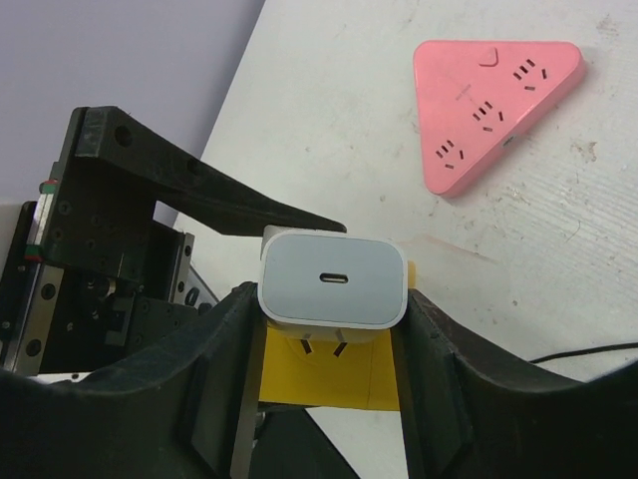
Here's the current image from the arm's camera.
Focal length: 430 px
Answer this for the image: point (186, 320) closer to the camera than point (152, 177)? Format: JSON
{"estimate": false}
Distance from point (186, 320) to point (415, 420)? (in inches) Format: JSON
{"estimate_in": 6.1}
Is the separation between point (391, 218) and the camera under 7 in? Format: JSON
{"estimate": false}
